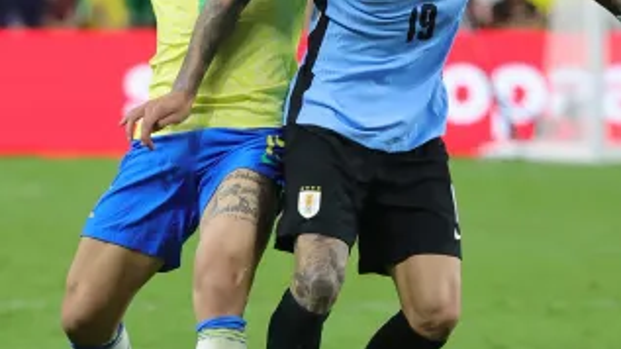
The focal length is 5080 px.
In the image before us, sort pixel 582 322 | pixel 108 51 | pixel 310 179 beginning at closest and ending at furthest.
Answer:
pixel 310 179 < pixel 582 322 < pixel 108 51

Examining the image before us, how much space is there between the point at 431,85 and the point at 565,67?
29764 millimetres

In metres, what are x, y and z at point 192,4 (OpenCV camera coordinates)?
(-0.35, -0.51, 15.29)

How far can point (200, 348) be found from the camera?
1453 cm

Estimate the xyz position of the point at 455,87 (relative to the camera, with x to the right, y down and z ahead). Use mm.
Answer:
(1267, -762, 44386)

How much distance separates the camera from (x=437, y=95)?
15.1 m

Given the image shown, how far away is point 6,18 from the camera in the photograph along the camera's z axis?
46929mm

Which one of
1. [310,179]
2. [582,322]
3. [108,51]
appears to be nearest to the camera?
[310,179]

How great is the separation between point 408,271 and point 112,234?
930mm

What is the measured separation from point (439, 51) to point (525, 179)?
26.4 meters

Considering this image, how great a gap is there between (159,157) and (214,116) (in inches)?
8.1

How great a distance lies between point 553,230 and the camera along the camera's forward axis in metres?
34.1

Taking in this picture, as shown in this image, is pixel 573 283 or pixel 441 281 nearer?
pixel 441 281

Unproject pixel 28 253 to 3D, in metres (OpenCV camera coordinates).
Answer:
(-1.73, 0.49, 31.08)

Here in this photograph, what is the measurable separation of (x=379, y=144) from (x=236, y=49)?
0.70 metres

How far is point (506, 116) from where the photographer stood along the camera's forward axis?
44831 mm

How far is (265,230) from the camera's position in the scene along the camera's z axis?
584 inches

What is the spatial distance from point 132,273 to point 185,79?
33.0 inches

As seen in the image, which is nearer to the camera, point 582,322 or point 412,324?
point 412,324

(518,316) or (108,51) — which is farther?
(108,51)

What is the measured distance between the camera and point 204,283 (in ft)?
47.7

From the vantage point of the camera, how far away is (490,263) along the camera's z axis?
100 feet

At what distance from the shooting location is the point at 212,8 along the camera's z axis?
572 inches
